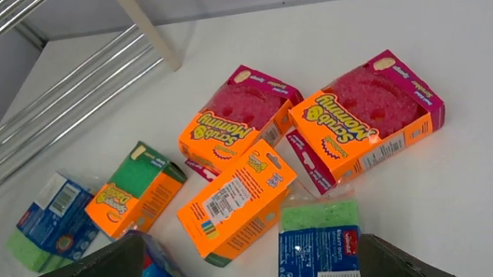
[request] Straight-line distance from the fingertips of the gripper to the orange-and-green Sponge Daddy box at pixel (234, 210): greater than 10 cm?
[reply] Yes.
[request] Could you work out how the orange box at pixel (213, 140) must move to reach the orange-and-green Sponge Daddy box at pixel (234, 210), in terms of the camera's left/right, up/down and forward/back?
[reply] Right: 2.9 cm, down: 8.3 cm and back: 6.3 cm.
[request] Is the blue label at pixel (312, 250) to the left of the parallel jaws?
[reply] No.
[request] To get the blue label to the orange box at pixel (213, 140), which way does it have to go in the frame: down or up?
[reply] Up.
